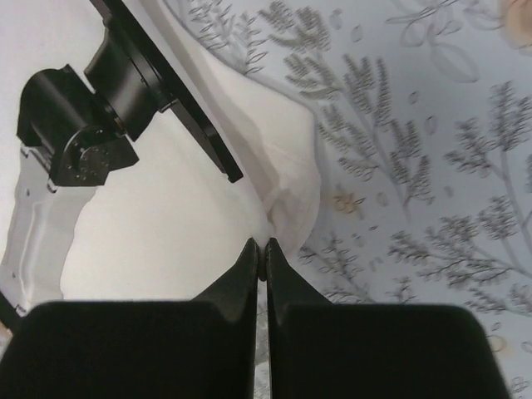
left or right for the white cloth at 167,224 -> left
Along the gripper's pointing direction, would the white cloth at 167,224 lie beyond a 1 cm advance? Write 1 for yes and 0 for no. -> 1
